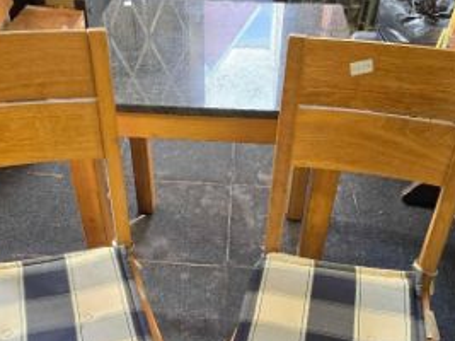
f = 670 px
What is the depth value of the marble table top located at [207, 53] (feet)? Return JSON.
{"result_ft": 6.1}
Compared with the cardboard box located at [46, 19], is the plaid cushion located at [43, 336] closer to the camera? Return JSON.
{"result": true}
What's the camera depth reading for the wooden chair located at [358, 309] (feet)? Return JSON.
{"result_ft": 4.7}
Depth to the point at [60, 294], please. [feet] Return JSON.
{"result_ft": 4.8}
